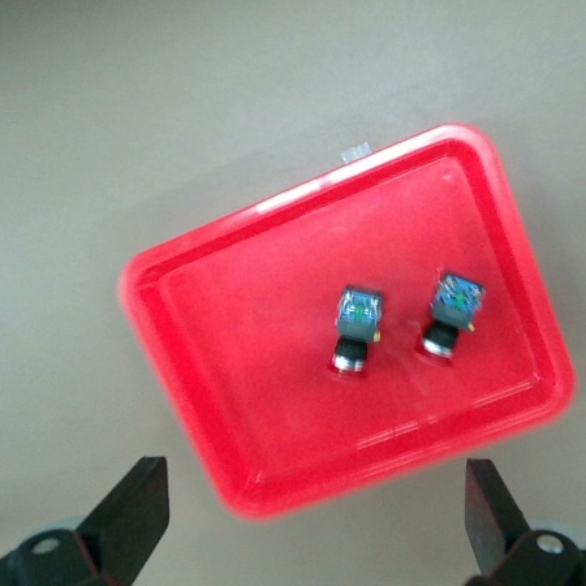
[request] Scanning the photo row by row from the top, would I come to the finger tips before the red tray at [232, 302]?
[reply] No
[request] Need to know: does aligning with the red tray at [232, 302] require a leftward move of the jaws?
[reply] Yes
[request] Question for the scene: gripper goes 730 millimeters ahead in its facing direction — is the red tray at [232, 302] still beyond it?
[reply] No
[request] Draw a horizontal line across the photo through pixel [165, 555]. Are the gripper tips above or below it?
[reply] Above
